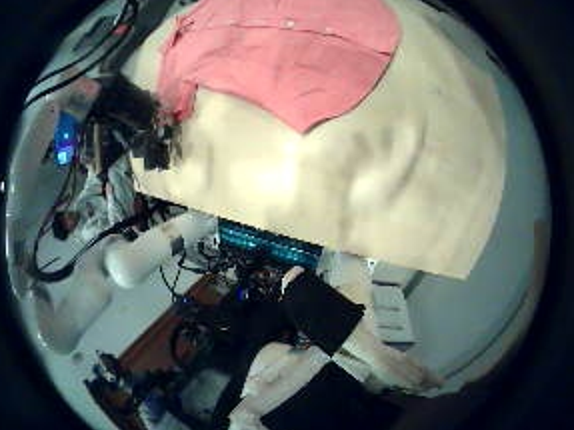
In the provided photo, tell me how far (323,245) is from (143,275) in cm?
40.8

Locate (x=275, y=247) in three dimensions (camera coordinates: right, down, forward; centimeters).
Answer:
(-3.3, 8.9, 41.2)

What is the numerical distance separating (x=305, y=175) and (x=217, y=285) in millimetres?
1806

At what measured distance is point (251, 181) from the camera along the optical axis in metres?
0.308

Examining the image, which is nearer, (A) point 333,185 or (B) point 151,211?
(A) point 333,185

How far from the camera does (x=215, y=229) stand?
44.4cm

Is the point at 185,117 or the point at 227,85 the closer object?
the point at 227,85

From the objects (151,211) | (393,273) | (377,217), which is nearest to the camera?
(377,217)

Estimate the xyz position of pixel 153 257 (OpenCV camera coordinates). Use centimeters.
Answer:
(-30.3, 9.6, 25.6)

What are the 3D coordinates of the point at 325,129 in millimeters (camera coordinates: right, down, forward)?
(66, -145, 232)

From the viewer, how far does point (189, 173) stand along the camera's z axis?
352mm

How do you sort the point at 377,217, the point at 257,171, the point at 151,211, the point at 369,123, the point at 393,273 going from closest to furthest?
the point at 369,123 < the point at 377,217 < the point at 257,171 < the point at 393,273 < the point at 151,211

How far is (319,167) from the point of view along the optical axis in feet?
0.849

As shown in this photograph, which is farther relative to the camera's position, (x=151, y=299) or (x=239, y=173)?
(x=151, y=299)

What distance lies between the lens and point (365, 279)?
0.251 meters

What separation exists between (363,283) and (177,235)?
1.417ft

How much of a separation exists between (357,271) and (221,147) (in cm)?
38.4

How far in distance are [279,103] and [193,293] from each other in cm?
178.9

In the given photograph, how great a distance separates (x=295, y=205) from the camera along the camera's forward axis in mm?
299

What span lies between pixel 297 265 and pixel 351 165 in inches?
11.51

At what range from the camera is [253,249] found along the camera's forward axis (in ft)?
1.449

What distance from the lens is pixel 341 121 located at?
21.9 centimetres

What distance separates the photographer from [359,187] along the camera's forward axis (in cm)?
25.0
